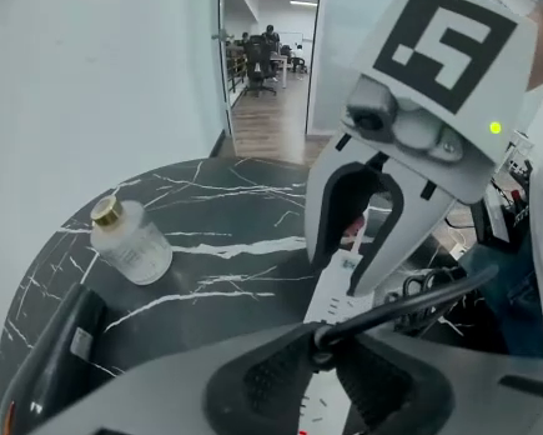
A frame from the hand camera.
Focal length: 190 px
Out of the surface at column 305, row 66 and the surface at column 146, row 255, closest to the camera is the surface at column 146, row 255.
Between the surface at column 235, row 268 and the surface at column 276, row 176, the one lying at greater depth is the surface at column 276, row 176.
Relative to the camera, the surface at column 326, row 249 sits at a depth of 15 centimeters.
